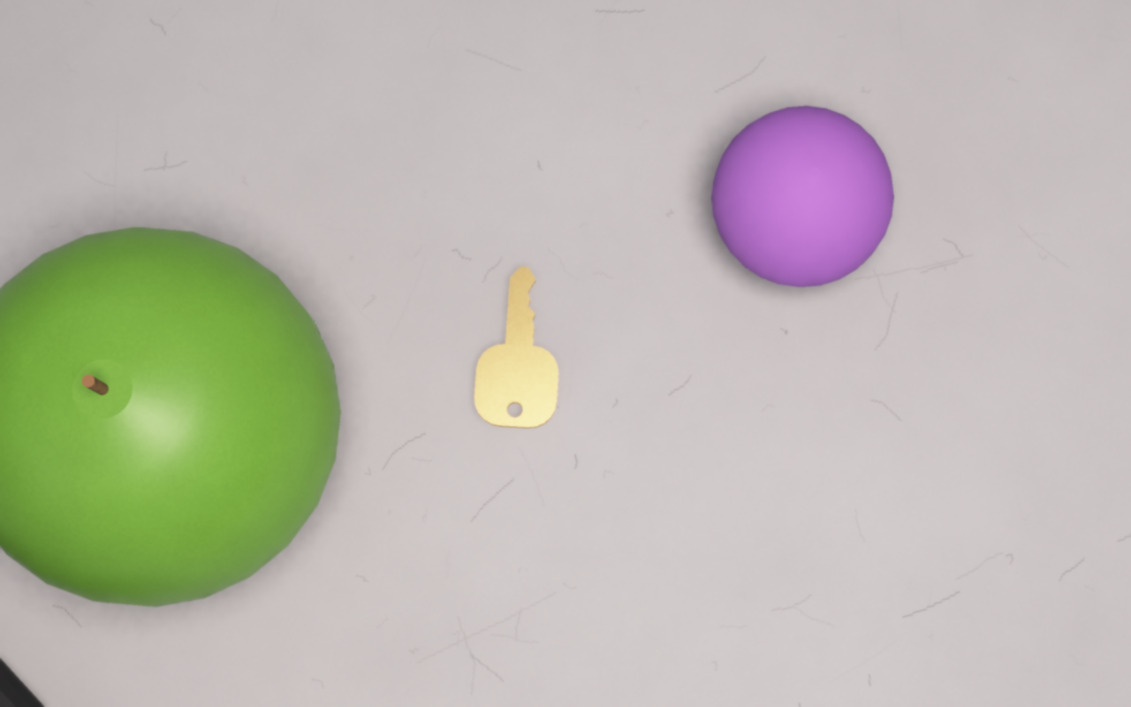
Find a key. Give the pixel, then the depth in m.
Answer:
(517,367), 0.410 m

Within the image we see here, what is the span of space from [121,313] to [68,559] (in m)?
0.052

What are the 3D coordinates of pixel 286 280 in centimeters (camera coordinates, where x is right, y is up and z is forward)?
(-6.9, 1.8, 41.8)

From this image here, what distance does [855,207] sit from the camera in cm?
38.1

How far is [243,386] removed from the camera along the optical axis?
34.2cm

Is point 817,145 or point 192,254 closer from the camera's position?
point 192,254

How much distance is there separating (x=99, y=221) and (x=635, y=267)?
0.134m

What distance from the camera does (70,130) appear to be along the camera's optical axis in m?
0.425

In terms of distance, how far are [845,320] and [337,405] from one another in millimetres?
129

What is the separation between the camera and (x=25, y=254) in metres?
0.419

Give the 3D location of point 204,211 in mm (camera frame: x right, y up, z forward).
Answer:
(-90, 35, 421)

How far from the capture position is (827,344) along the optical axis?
415 millimetres

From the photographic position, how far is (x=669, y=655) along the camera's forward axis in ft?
1.318

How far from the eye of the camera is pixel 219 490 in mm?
341

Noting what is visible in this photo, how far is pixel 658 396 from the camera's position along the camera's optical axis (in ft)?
1.354

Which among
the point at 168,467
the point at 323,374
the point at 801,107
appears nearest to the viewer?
the point at 168,467

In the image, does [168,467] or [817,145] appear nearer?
[168,467]

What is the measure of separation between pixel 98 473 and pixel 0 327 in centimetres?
3.9
